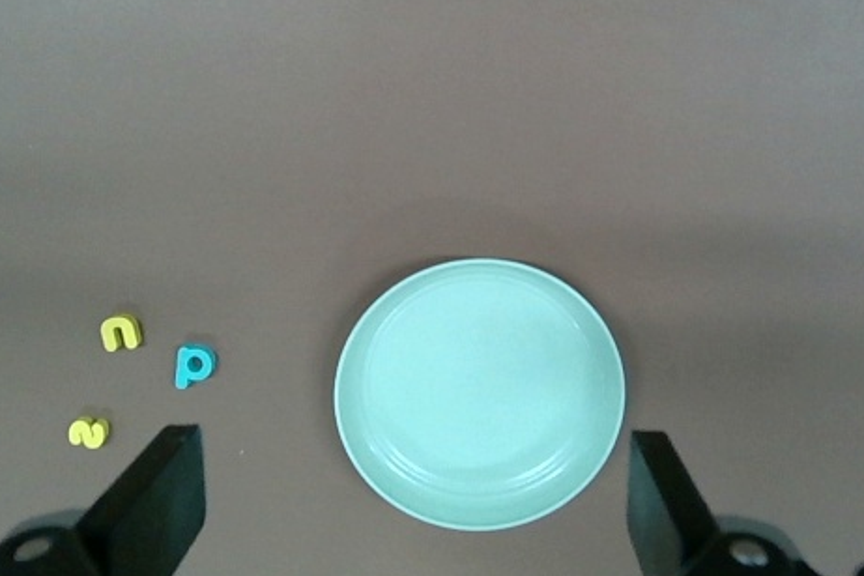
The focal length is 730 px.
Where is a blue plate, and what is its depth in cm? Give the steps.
Pixel: (479, 374)
Edges: (335, 395), (623, 395)
Span in the image = 623 − 335 = 288 px
Physical span ≈ 19.7 cm
Distance = focal length × physical span / span in the image = 730 × 19.7 / 288 = 49.9 cm
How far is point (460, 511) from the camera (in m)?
0.514
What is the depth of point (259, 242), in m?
0.496
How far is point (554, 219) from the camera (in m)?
0.497
